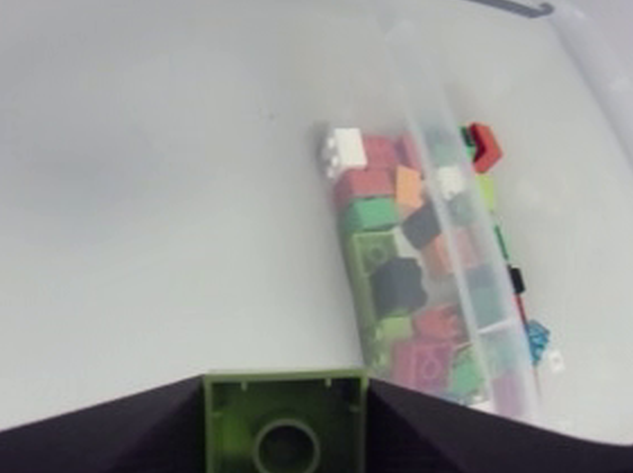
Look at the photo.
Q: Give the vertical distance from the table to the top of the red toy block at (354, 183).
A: 0.070 metres
